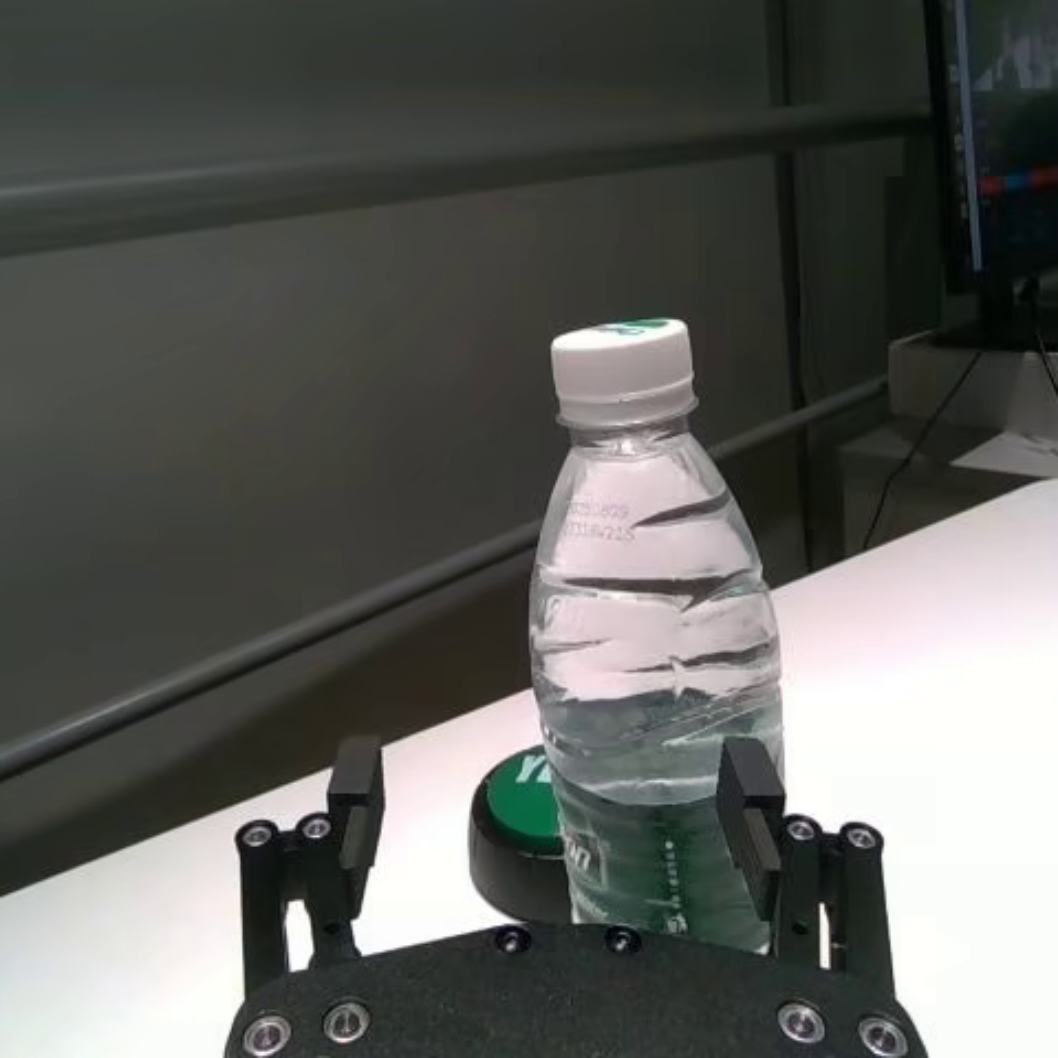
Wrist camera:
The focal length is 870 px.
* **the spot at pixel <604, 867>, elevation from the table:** 9cm
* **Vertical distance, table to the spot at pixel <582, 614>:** 16cm
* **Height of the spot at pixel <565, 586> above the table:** 17cm
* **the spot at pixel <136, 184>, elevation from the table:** 31cm
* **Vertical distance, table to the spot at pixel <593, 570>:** 17cm
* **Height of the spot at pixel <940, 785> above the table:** 0cm
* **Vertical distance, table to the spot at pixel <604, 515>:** 18cm
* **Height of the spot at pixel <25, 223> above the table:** 29cm
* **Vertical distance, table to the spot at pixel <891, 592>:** 0cm
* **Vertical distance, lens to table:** 25cm
